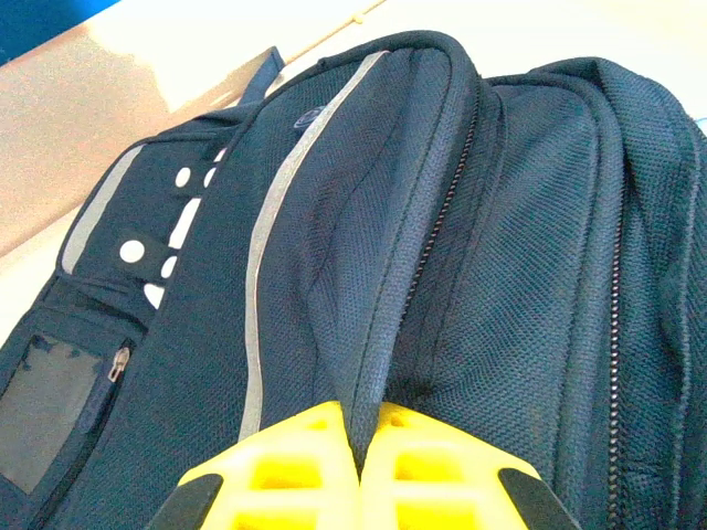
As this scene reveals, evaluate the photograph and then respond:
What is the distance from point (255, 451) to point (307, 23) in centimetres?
53.6

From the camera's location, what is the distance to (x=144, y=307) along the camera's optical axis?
0.306 m

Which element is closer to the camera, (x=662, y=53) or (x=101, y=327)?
(x=101, y=327)

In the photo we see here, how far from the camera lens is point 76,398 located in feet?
0.892

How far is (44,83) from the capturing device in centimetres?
35.4

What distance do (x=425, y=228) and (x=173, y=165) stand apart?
0.319 meters

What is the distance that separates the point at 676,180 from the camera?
0.096 m

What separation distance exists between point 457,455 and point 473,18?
1.874 ft

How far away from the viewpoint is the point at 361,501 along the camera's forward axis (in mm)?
59

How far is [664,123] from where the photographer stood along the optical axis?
3.99 inches

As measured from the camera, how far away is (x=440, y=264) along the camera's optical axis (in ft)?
0.333

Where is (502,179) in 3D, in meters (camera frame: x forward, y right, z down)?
(0.110, 0.038, -0.021)

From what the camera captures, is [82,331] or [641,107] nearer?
[641,107]

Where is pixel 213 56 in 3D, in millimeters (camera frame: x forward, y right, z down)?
(447, -146, -213)

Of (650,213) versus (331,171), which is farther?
(331,171)

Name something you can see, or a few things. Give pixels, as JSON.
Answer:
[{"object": "zip", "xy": [442, 211]}]

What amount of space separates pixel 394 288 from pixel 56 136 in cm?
43.0

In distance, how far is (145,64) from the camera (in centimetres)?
40.2
